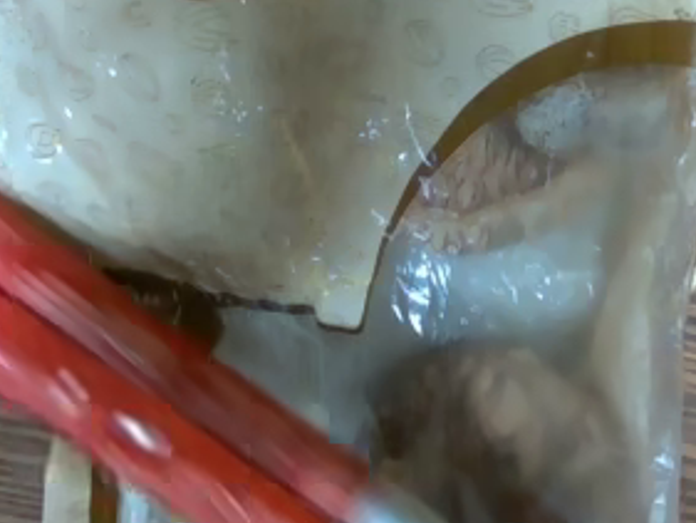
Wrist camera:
Looking at this photo, what's the depth of the beige pouch located at x=417, y=174?
A) 39.3 cm
B) 10.8 cm
C) 20.6 cm
B
Work out how far the red-edged packet located at x=144, y=444 is from the camera's viewpoint.
A) 25.9 cm
B) 5.6 cm
C) 2.6 cm
D) 12.0 cm
D
Distance of the spot at x=13, y=68 from camera < 20 cm?
A) Yes
B) No
A
How far from the camera would you say the spot at x=380, y=479 is?
A) 16.3 cm
B) 11.5 cm
C) 23.2 cm
D) 33.0 cm
B
Tell me how far into the scene the spot at x=28, y=306 sits, measured from the camera.
A) 12.5 cm
B) 26.4 cm
A
Using depth, how far is the red-edged packet located at x=144, y=444 from the beige pouch located at x=417, y=174?
A) 24.6 cm
B) 5.5 cm
C) 9.0 cm
D) 14.9 cm
B
I want to know how far the spot at x=496, y=236 is from the camera.
A) 10.9 cm
B) 7.2 cm
A
Is the gap between the camera and the spot at x=35, y=271 smaller than 6 cm?
A) Yes
B) No
B
